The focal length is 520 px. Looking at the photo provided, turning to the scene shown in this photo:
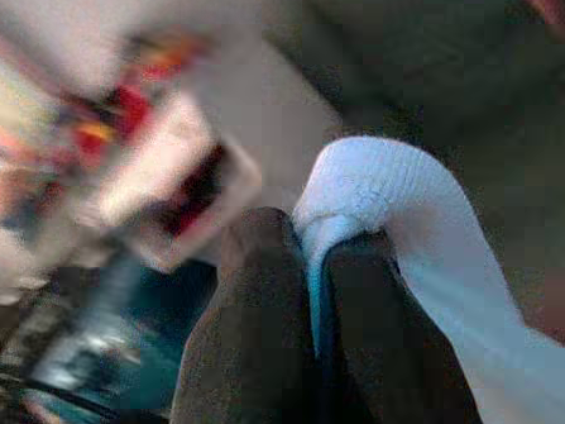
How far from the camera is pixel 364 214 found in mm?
84

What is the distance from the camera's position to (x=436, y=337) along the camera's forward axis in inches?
2.64

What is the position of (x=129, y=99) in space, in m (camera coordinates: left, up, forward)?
(0.286, 0.211, 0.961)

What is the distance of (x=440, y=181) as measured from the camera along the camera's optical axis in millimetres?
101

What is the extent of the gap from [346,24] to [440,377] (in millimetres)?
879

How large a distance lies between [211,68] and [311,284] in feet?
2.651

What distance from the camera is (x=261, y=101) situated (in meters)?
0.851

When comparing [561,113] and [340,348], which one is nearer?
[340,348]

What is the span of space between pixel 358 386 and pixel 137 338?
889mm

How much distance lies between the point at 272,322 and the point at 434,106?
0.881 meters

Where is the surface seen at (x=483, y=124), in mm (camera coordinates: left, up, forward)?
(-336, 146, 871)

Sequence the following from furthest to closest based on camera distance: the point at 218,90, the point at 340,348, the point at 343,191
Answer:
1. the point at 218,90
2. the point at 343,191
3. the point at 340,348

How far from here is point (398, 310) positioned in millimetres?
67

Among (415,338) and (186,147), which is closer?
(415,338)

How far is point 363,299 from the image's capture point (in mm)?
67

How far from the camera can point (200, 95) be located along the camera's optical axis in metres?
0.799

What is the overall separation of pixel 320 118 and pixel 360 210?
0.833m

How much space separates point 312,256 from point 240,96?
0.783 meters

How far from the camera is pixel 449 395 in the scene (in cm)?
6.0

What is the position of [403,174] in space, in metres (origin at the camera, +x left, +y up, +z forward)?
(-0.022, 0.007, 0.093)

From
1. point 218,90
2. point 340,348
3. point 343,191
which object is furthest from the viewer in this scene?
point 218,90

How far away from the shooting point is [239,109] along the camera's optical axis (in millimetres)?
821

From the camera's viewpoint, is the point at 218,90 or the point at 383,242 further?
the point at 218,90
